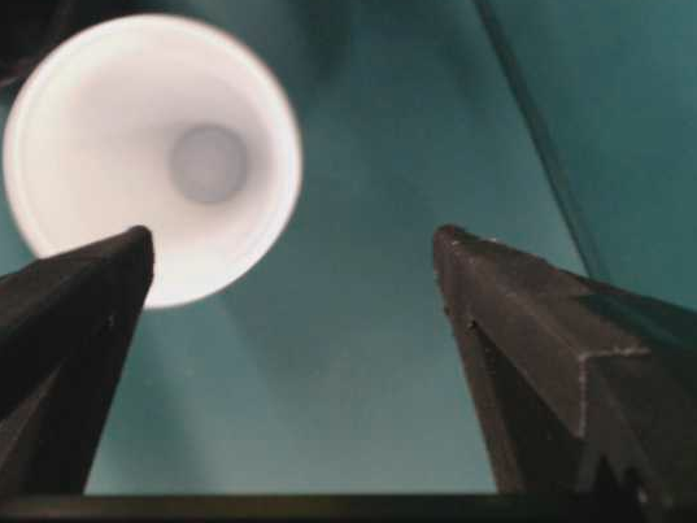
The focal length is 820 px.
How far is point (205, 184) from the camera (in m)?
0.293
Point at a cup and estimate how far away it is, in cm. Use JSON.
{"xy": [151, 121], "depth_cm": 27.1}
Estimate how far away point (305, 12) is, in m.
0.291
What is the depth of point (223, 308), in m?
0.300
